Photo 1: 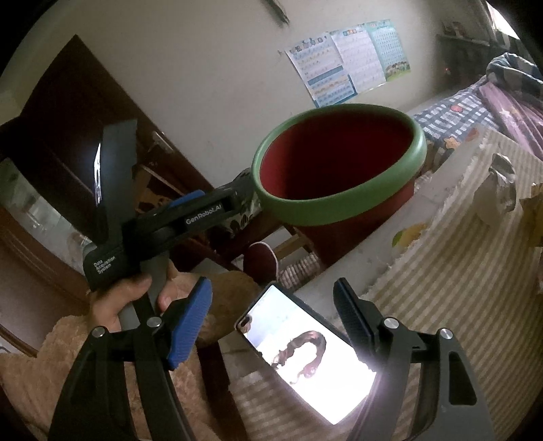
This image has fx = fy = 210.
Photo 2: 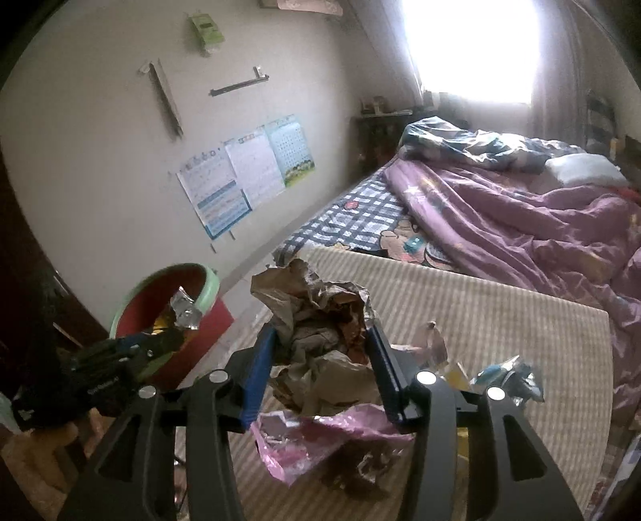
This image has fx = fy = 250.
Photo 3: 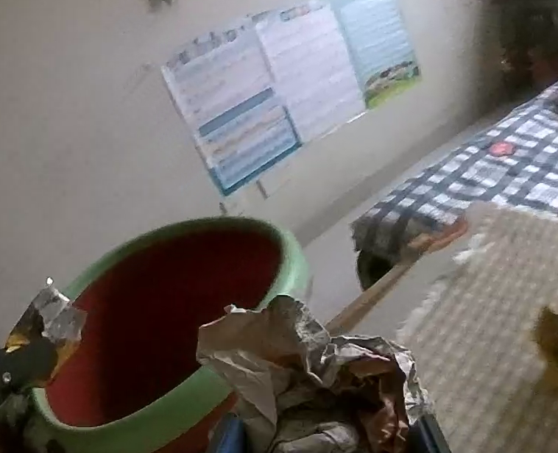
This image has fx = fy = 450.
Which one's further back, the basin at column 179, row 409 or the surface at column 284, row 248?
The surface at column 284, row 248.
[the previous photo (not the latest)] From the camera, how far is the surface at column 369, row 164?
About 2.682m.
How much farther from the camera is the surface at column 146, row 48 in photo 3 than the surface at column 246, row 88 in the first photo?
0.274m.
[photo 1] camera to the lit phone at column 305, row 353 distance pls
About 0.163m.
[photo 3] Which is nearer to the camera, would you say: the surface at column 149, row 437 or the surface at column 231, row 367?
The surface at column 231, row 367.
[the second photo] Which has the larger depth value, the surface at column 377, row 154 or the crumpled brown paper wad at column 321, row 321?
The surface at column 377, row 154.
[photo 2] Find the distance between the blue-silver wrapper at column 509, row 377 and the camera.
About 0.156m.
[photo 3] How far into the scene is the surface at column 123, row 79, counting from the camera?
About 1.391m.
